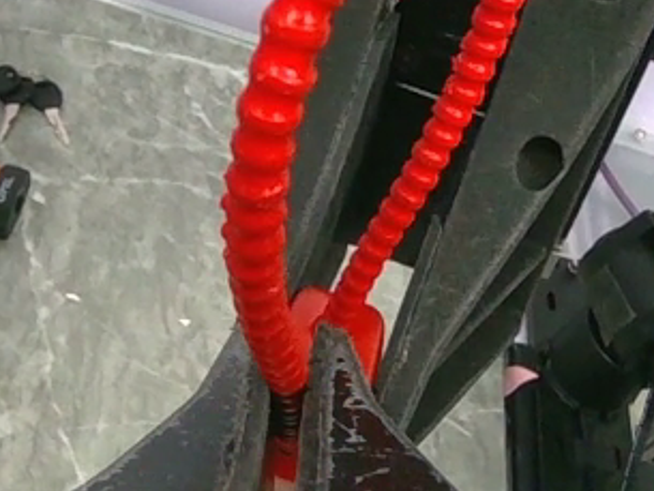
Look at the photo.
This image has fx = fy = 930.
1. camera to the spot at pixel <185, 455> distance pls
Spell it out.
ninety millimetres
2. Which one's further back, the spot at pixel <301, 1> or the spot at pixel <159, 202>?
the spot at pixel <159, 202>
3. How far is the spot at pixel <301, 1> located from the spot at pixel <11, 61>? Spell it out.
six hundred one millimetres
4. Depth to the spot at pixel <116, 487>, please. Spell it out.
eighty-one millimetres
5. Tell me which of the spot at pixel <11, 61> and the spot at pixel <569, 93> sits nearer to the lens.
the spot at pixel <569, 93>
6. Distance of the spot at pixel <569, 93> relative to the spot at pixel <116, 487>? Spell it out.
one hundred five millimetres
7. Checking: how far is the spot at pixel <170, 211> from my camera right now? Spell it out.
six hundred seven millimetres
